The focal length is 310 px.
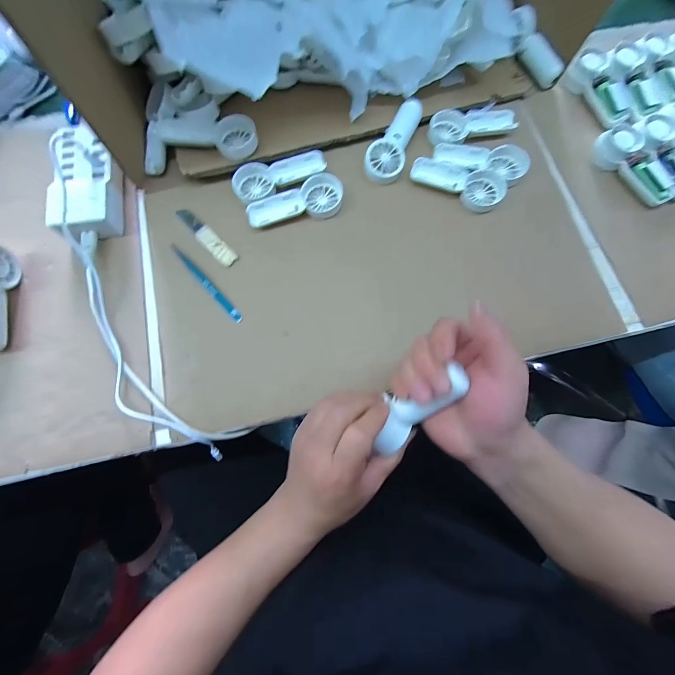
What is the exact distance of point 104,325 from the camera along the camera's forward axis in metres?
0.326

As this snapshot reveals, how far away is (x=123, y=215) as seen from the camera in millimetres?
366

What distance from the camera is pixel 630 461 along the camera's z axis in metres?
0.581

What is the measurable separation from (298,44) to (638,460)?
2.730ft

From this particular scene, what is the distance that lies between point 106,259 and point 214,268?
0.416ft

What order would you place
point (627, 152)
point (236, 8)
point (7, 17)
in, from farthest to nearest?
point (627, 152)
point (236, 8)
point (7, 17)

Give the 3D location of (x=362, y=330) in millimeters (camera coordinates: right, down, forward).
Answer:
(36, -10, 438)

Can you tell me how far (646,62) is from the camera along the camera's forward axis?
0.403 meters

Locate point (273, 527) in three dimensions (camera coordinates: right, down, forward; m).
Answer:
(-0.055, 0.165, 0.267)

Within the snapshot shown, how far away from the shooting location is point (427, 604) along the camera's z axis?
230 mm

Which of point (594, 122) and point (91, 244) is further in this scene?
point (594, 122)

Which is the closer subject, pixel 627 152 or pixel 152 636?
pixel 152 636

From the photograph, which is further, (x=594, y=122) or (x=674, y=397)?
(x=674, y=397)

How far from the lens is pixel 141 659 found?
227 millimetres

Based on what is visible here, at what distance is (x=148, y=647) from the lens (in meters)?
0.231

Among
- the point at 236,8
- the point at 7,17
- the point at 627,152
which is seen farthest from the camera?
the point at 627,152

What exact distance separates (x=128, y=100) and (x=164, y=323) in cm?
26.1

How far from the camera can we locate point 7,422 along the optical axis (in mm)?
307

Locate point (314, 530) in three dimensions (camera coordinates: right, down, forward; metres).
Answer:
(-0.020, 0.163, 0.260)

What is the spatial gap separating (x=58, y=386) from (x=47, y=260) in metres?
0.144

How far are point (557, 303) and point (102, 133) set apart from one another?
0.533m

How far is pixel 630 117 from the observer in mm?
392

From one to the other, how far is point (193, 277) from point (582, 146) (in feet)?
1.705
